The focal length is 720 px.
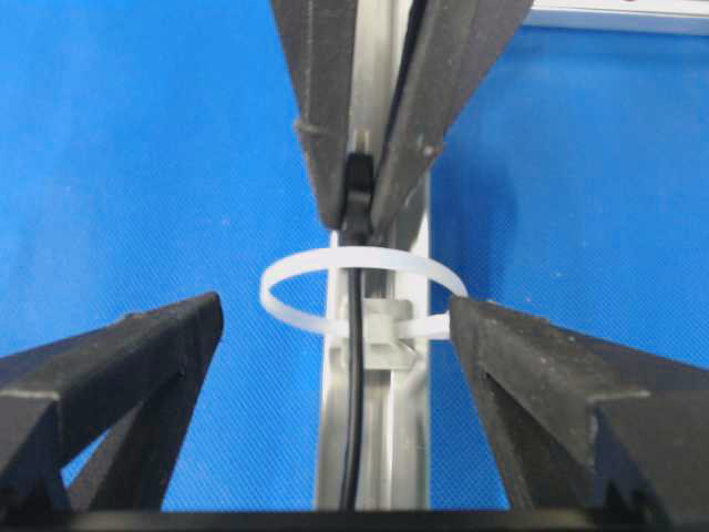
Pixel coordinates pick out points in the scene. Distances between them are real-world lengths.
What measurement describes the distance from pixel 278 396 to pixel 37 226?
0.337ft

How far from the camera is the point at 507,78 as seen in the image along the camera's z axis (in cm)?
27.6

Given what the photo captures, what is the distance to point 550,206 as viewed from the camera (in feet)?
0.829

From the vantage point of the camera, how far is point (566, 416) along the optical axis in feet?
0.323

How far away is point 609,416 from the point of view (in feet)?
0.293

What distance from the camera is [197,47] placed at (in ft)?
0.919

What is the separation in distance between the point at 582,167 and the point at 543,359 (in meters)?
0.170

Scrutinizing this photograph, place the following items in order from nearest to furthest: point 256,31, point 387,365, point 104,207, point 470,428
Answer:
point 387,365 < point 470,428 < point 104,207 < point 256,31

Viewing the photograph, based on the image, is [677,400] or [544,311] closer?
[677,400]

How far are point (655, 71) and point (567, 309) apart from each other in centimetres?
11.0

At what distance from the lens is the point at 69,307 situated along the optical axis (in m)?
0.233

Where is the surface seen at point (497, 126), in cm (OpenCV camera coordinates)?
(5.5, -5.5, 26.6)

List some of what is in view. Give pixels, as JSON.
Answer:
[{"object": "wire", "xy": [353, 422]}]

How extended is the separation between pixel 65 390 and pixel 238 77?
0.203 metres

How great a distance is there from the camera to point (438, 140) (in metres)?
0.161

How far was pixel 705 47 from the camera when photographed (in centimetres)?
28.5

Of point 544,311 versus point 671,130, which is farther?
point 671,130

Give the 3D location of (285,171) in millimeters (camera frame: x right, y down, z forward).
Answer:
(-23, -37, 257)
